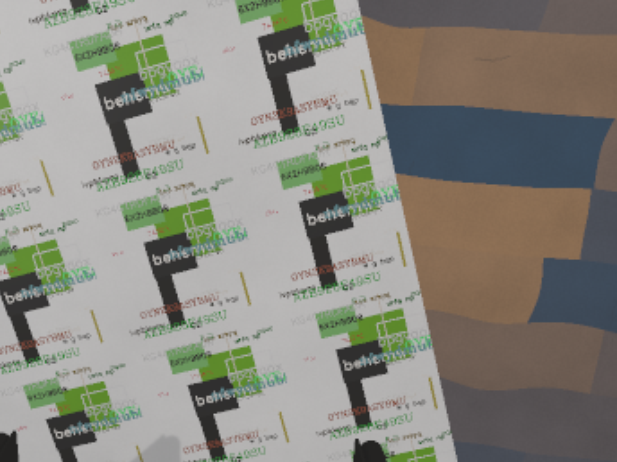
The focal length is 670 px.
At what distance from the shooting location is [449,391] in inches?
9.46

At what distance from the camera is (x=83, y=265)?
0.219 metres

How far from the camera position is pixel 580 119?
225 mm

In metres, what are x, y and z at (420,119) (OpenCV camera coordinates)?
(0.035, -0.035, 0.220)

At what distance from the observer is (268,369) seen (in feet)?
0.763

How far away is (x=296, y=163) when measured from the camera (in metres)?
0.219

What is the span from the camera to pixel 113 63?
20.7 centimetres

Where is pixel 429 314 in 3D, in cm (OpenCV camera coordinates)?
(4.0, 2.8, 23.4)

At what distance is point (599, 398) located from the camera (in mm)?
245

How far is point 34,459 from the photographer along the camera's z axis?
23.2cm

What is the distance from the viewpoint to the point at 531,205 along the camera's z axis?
0.751ft
